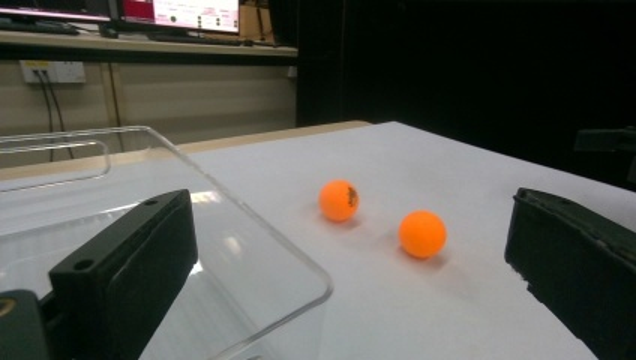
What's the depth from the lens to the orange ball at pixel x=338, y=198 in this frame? 12.1in
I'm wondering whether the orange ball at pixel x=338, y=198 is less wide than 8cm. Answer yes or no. yes
